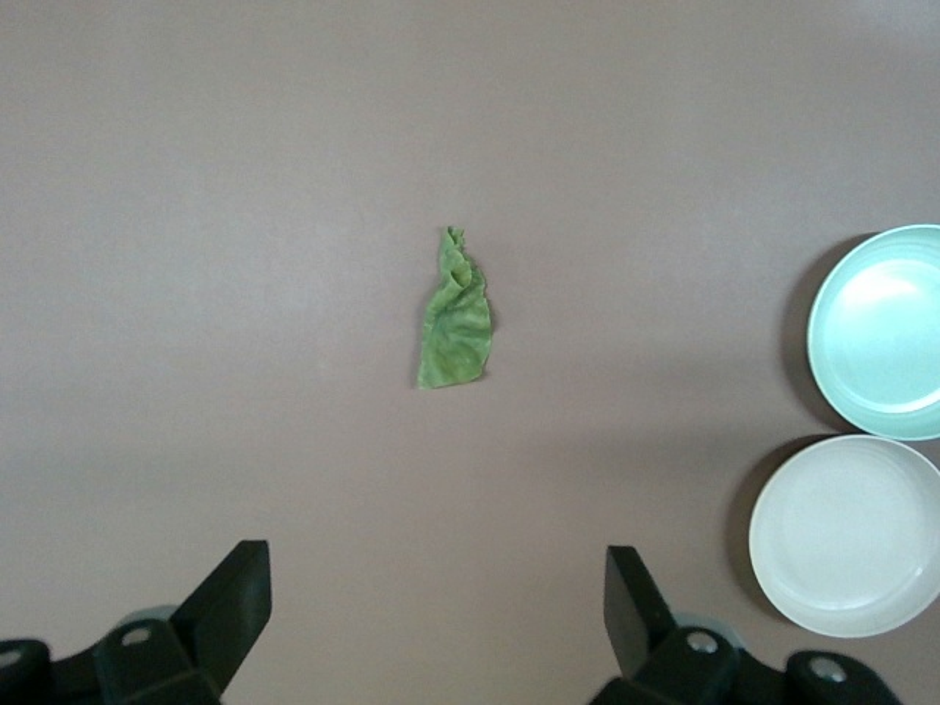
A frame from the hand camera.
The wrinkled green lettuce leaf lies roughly 15.0 inches from the fingertips.
